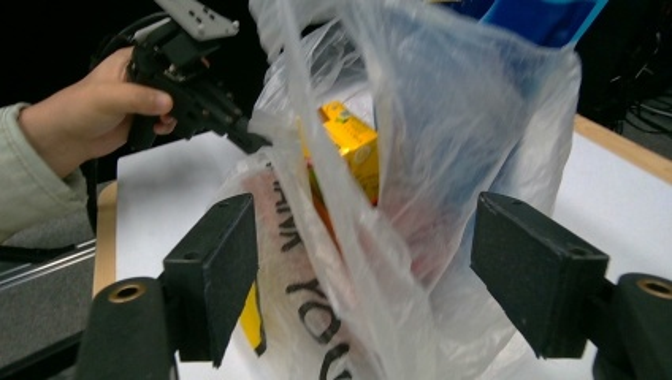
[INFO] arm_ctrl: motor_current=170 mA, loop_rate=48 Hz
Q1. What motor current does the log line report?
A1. The log line reports a motor current of 170 mA.

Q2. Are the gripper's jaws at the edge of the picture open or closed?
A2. Open

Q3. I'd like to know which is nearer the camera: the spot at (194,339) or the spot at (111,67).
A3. the spot at (194,339)

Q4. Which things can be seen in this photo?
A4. A plastic bag with colourful items inside, a white tabletop, black gripper jaws, and a hand holding a black device.

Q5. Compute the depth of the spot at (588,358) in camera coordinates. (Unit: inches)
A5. 9.1 inches

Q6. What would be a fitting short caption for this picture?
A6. Robot gripper facing a filled plastic bag

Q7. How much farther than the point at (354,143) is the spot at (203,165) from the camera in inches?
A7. 6.7 inches

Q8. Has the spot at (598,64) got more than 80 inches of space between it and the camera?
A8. nope

